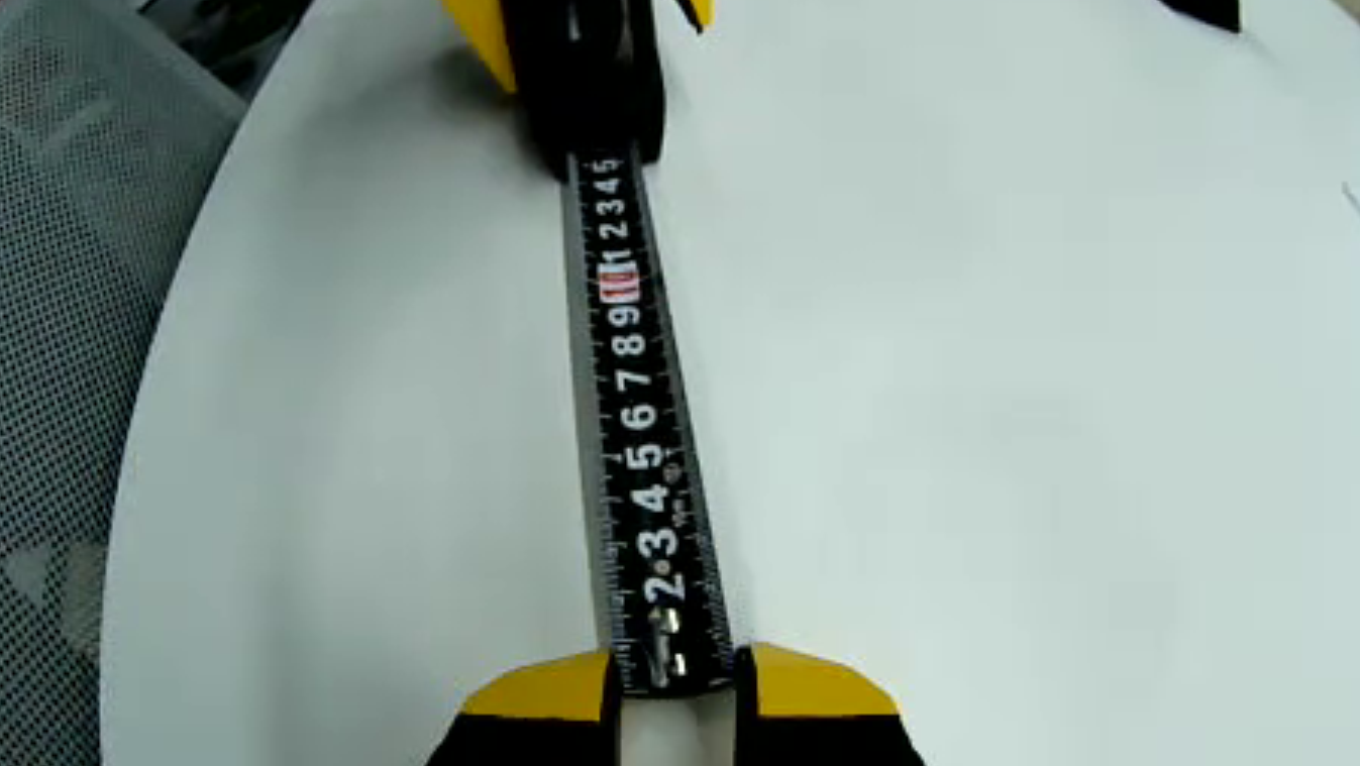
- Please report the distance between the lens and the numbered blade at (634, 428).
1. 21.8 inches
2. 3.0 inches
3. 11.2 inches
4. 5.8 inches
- 4
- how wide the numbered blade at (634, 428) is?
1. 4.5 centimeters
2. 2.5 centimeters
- 2
